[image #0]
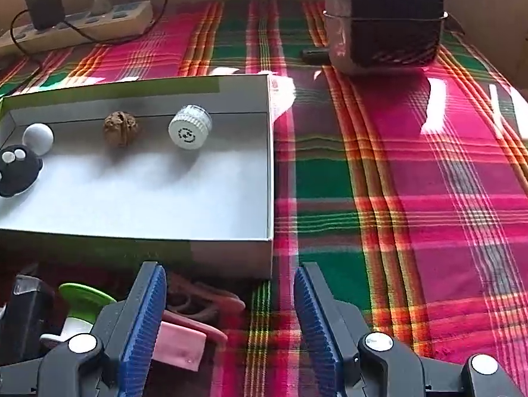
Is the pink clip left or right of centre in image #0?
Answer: left
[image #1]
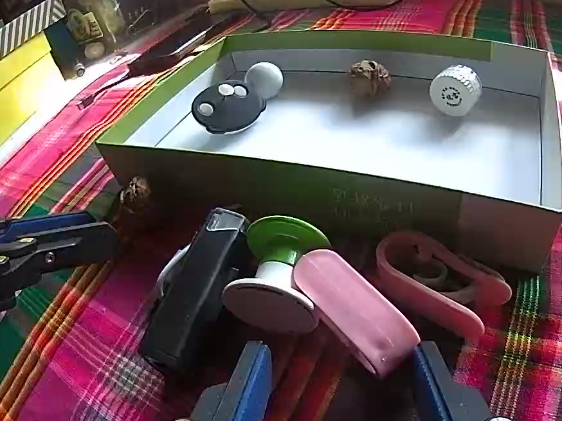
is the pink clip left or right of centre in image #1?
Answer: right
